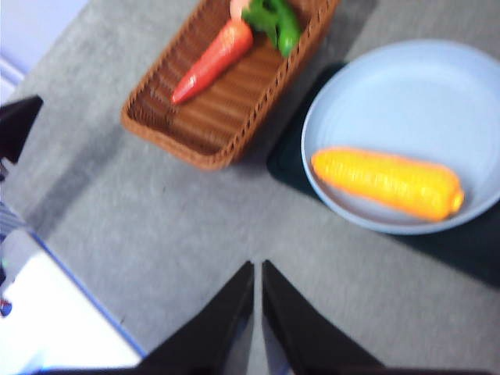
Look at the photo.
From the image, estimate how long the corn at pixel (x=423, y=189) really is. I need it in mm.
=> Around 134 mm long.
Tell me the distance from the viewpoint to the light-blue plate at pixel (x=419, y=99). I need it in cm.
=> 36.6 cm or so.
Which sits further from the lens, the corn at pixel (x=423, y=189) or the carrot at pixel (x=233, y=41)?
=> The carrot, I'd say.
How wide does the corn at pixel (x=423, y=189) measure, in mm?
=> The corn at pixel (x=423, y=189): about 44 mm.
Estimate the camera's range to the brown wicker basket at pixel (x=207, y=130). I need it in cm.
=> It's about 45.3 cm away.
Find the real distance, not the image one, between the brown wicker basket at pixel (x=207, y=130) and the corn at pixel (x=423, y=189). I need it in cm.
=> Around 26.9 cm.
